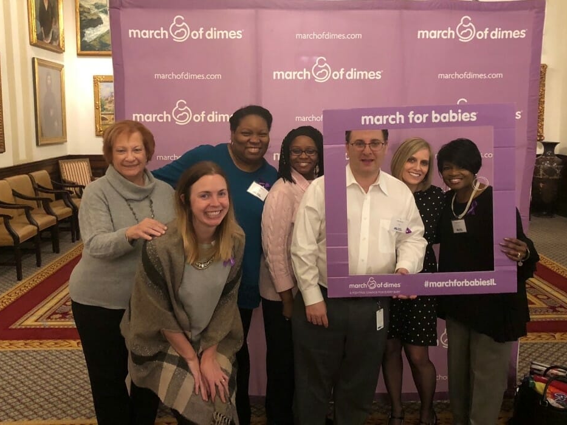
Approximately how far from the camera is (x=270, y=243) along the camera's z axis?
240 centimetres

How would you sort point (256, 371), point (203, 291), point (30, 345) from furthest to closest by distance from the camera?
point (30, 345) → point (256, 371) → point (203, 291)

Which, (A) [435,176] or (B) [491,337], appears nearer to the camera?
(B) [491,337]

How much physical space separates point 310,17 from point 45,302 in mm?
4147

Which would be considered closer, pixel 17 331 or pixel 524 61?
pixel 524 61

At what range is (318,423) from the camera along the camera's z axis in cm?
245

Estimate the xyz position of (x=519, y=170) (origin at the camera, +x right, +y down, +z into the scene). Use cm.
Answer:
(138, -25, 303)

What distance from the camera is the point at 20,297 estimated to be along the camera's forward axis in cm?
562

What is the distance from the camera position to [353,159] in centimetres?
220

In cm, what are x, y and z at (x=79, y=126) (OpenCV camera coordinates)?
(-386, -163, 1009)

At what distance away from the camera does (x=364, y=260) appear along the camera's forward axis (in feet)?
7.21

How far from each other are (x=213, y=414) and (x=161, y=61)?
1.92 metres

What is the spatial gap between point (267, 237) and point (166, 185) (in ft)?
1.73

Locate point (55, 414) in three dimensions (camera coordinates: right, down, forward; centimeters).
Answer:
(-141, 125, 329)

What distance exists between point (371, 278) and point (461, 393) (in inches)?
37.0

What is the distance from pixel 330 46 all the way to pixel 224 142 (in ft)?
2.72

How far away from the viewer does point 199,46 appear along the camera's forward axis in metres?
2.99

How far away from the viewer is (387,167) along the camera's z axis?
9.24 feet

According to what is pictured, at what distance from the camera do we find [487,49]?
117 inches

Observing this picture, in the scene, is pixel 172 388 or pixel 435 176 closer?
pixel 172 388

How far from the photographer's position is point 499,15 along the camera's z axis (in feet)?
9.62

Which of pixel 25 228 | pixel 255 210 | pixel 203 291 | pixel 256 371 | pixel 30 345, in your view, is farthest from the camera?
pixel 25 228

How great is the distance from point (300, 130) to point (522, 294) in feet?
4.25
